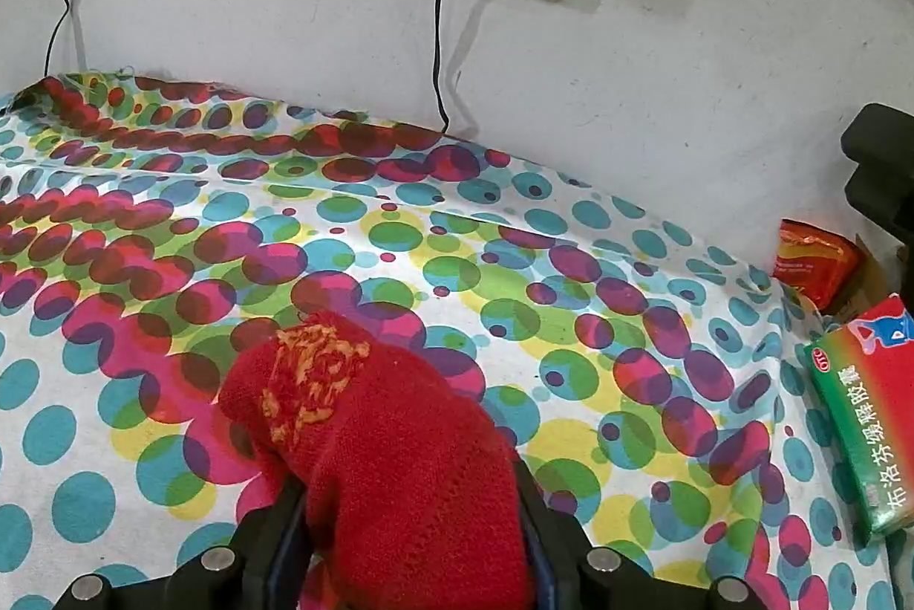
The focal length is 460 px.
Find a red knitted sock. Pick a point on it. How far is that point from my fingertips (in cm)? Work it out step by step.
Where the fingertips would meet: pixel (414, 482), depth ≈ 12.9 cm
Red knitted sock: pixel (390, 469), depth ≈ 8.8 cm
Ahead = object depth - fingertip depth = 8.8 - 12.9 = -4.1 cm
Right of the fingertips ≈ -0.5 cm
Down from the fingertips ≈ -1.4 cm
Straight-line distance = √(ahead² + right² + down²) = √((-4.1)² + (-0.5)² + (-1.4)²) = 4.4 cm
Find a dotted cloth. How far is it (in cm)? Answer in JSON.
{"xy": [41, 447], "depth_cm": 11.9}
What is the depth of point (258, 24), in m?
0.240
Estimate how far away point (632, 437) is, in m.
0.151
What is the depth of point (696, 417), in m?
0.160
